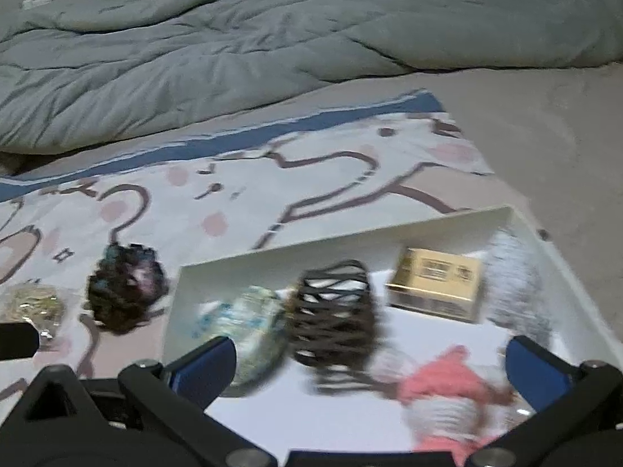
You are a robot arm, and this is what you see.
Input: What's nearer the camera in this picture, the yellow box near 435,283 or the white tray near 285,415?
Output: the white tray
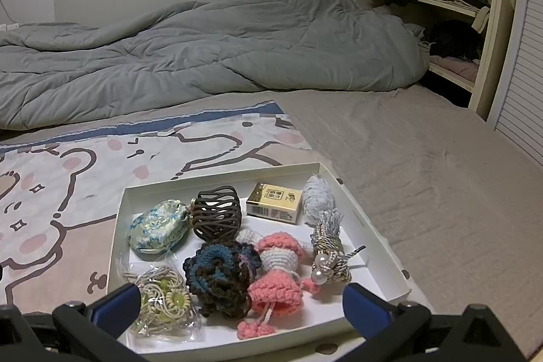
Input: What's nearer the camera in this picture, the shallow white tray near 376,270 or the cartoon-print cloth near 39,209?
Output: the shallow white tray
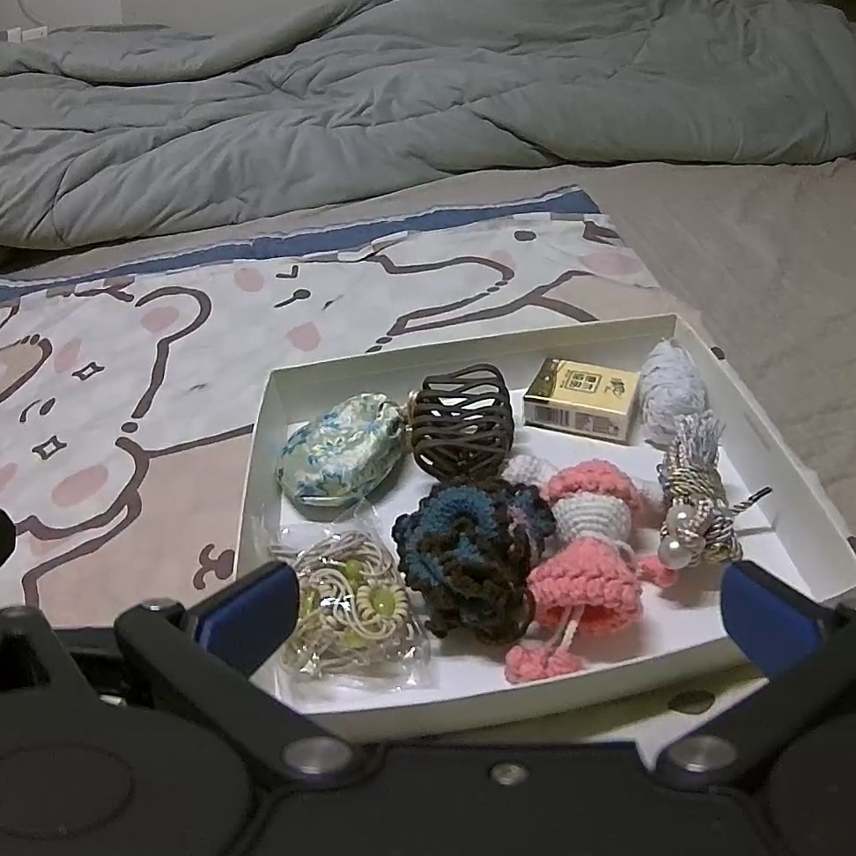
Input: What's nearer the camera in this picture, the shallow white tray near 797,534 or the cartoon-print cloth near 97,410?
Output: the shallow white tray
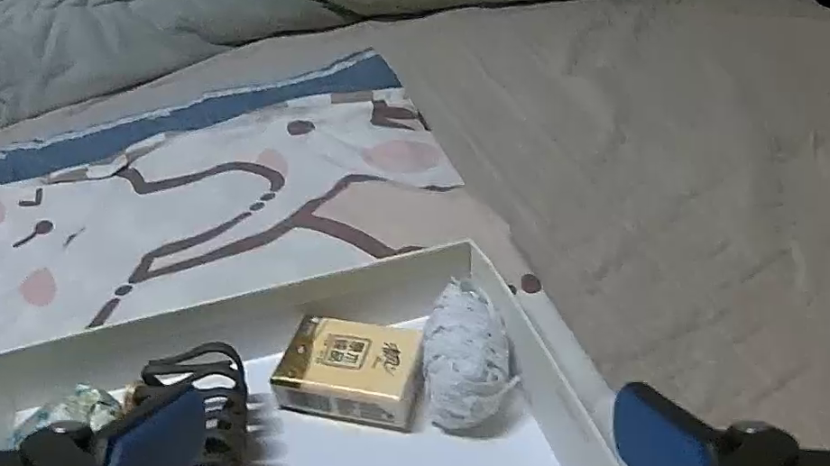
Input: What's nearer the camera in this picture, the beige bedspread near 773,218 or the small yellow box near 337,369?
Output: the small yellow box
